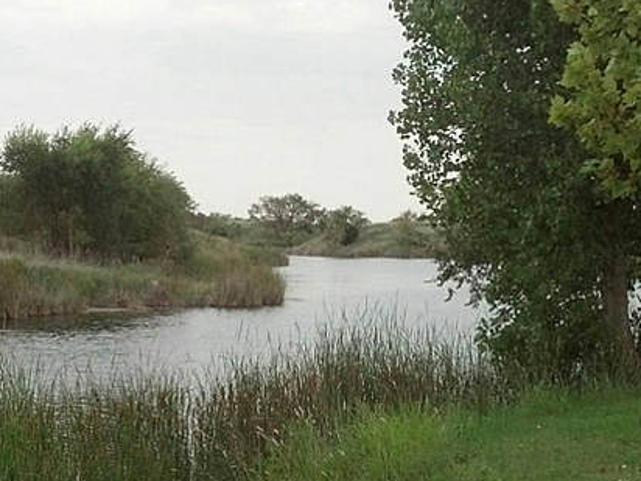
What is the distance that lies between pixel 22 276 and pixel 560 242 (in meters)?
32.1

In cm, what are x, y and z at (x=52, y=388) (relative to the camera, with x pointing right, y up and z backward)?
(-273, -151, -1480)

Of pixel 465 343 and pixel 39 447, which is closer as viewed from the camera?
pixel 39 447

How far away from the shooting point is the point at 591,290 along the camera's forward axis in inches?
777

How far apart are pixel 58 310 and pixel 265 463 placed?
34076mm

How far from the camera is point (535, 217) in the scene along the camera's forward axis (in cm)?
1889

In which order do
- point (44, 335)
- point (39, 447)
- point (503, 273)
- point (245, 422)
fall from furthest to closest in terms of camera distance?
point (44, 335) → point (503, 273) → point (245, 422) → point (39, 447)

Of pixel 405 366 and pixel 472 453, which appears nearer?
pixel 472 453

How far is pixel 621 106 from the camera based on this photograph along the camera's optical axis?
14.2 meters

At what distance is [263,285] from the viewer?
54.3 m

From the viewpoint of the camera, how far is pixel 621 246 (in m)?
19.3

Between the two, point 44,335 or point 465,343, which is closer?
point 465,343

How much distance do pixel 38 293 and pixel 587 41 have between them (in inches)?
1379

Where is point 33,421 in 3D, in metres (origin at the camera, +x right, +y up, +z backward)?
(-2.71, -1.71, -13.73)

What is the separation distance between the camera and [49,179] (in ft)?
210

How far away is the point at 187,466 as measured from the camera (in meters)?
15.0

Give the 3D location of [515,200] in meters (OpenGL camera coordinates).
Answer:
(2.61, 0.54, -19.37)

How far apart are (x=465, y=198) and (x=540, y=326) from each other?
6.67 feet

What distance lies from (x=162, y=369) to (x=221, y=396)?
1.36m

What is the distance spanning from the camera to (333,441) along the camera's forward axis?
1480 cm

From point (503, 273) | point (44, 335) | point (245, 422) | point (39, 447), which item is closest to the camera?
point (39, 447)

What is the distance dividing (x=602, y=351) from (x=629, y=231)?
1656 millimetres

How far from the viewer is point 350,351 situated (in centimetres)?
1786
